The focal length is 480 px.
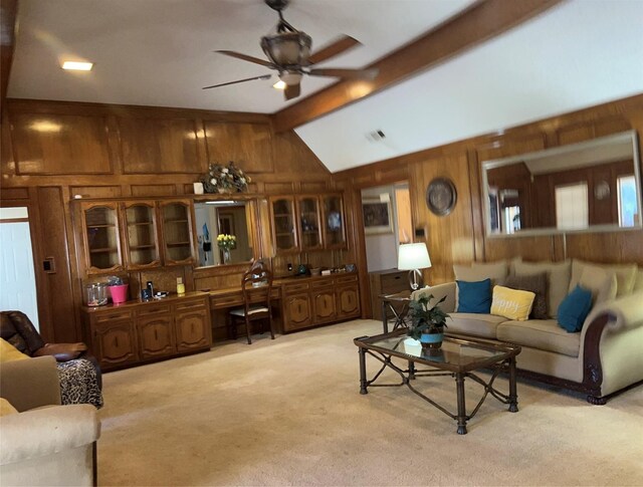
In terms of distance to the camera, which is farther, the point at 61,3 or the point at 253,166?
the point at 253,166

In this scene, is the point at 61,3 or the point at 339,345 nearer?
the point at 61,3

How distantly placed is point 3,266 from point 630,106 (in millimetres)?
6256

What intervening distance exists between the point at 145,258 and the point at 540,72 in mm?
4664

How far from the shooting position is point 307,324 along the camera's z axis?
6.68 meters

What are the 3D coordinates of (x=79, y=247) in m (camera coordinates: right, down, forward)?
(-2.76, 0.05, 5.47)

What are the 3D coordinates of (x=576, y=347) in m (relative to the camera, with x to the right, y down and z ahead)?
(1.86, 0.76, 3.51)

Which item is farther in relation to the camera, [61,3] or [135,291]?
[135,291]

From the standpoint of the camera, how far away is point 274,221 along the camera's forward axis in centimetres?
678

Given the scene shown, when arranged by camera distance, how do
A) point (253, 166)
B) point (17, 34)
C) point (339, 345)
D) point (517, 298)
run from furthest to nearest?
point (253, 166) → point (339, 345) → point (517, 298) → point (17, 34)

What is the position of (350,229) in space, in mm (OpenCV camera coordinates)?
(445, -219, 7441)

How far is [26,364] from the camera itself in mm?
3111

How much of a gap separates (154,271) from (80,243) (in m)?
0.91

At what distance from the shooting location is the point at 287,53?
10.9 feet

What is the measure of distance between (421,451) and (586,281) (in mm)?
2150

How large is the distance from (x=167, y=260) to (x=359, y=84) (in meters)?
3.07

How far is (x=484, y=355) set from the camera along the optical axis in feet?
11.0

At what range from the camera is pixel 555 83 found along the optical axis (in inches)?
165

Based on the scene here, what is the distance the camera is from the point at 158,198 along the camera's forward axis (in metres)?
5.82

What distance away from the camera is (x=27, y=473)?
1.99 metres

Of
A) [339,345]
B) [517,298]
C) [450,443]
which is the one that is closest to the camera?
[450,443]

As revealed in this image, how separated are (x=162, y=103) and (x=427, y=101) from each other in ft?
10.5

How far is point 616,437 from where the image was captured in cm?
289
